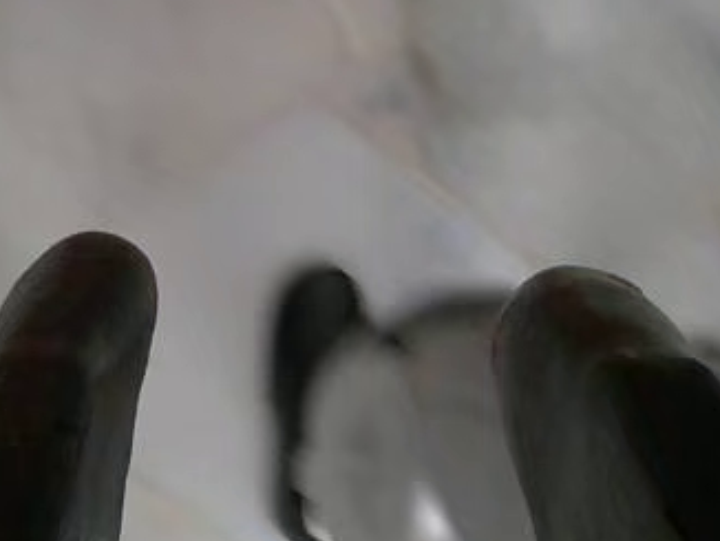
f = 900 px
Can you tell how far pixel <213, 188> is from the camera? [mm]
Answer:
~614 mm.
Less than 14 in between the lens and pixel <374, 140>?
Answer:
No.
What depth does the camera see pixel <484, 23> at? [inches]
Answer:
~25.8 in.
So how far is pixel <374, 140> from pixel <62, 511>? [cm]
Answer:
~59.1 cm.
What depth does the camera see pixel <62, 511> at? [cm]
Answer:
~5.9 cm.
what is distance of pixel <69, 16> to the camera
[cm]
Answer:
~58.8 cm.
